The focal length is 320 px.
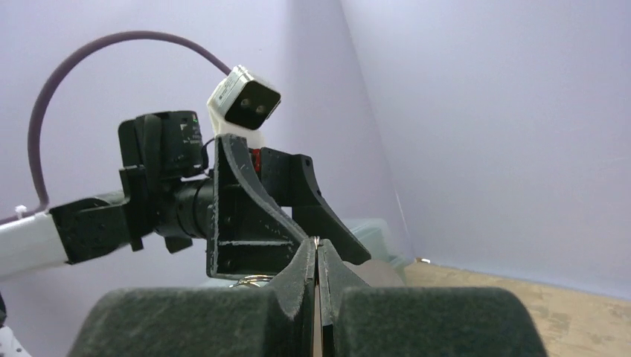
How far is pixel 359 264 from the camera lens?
252 millimetres

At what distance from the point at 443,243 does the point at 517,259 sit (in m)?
0.199

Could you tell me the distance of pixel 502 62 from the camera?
62.2cm

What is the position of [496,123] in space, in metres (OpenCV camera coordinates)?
(0.364, -0.123, 0.668)

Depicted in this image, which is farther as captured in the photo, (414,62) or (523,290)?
(414,62)

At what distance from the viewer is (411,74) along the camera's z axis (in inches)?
31.92

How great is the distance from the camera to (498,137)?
2.205ft

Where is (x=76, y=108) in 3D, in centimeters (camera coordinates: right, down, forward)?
(-47.7, -14.4, 62.2)

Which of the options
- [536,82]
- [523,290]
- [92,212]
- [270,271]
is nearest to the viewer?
[270,271]

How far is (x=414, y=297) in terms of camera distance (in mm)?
34

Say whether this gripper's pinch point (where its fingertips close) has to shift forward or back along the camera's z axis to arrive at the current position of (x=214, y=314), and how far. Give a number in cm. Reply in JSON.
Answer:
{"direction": "back", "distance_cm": 11.6}

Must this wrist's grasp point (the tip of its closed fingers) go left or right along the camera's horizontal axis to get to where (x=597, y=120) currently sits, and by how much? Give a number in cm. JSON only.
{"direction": "right", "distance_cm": 45.8}

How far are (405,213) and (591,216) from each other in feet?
1.549

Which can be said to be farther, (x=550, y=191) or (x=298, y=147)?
(x=298, y=147)

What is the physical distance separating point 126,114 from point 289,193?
54.9 centimetres

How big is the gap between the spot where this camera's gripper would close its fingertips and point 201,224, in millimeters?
150

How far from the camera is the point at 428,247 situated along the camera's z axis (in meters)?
0.941

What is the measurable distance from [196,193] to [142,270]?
1.600 ft

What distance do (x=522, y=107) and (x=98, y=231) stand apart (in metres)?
0.700

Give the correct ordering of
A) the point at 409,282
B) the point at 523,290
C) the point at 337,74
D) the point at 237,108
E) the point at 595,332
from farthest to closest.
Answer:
the point at 337,74 > the point at 409,282 > the point at 523,290 > the point at 595,332 > the point at 237,108

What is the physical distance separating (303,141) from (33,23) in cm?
58.3

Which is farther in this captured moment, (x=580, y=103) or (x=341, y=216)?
(x=341, y=216)

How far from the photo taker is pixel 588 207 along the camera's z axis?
1.886 feet

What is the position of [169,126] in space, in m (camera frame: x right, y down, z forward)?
(-0.134, -0.049, 0.283)

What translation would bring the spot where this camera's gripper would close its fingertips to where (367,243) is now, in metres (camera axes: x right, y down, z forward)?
(0.100, 0.102, 0.536)

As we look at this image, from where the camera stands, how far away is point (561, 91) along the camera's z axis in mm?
556

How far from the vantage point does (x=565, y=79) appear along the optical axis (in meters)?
0.547
